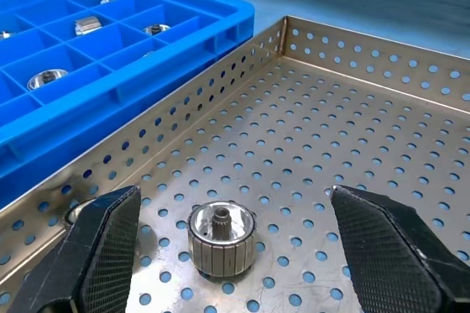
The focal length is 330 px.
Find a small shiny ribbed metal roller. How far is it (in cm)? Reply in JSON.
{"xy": [221, 226], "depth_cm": 16.2}
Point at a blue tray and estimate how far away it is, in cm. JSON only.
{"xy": [23, 133], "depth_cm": 16.9}
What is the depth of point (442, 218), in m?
0.19
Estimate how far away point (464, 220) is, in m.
0.19
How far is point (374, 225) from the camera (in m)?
0.08
